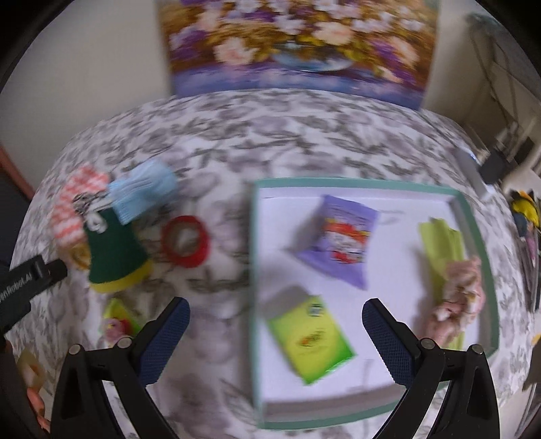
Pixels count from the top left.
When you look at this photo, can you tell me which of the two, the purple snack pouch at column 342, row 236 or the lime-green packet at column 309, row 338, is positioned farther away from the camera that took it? The purple snack pouch.
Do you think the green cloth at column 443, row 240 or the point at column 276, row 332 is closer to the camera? The point at column 276, row 332.
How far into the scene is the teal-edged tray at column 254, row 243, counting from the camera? About 18.0 cm.
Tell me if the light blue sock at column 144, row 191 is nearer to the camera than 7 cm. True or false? False.
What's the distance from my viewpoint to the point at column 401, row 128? About 30.4 cm.
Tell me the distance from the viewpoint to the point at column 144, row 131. About 32.4 cm.
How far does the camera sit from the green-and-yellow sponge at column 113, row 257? About 16.5 cm.
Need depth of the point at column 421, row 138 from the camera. About 29.5 cm.
